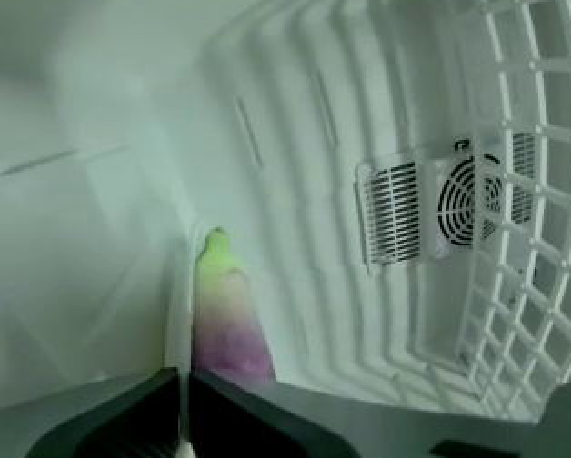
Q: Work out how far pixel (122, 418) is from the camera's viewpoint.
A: 6 cm, roughly.
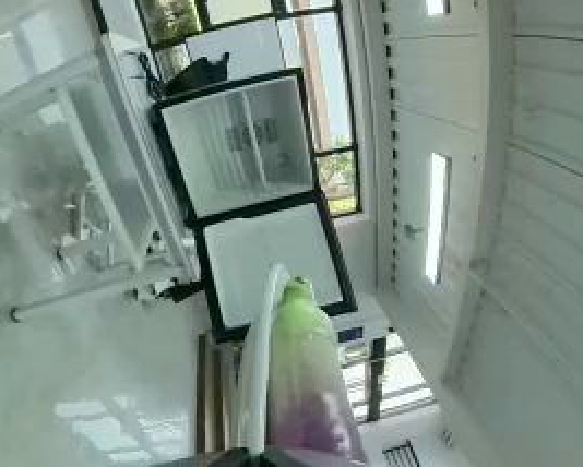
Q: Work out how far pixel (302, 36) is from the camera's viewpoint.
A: 362 cm, roughly.
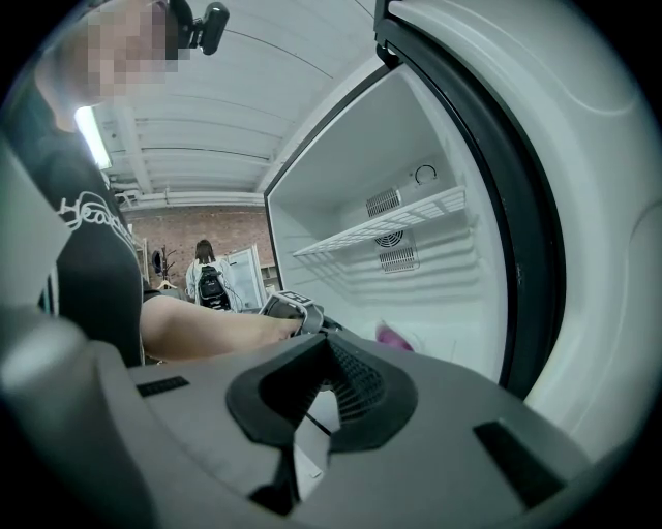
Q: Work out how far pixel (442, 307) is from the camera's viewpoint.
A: 29 cm, roughly.
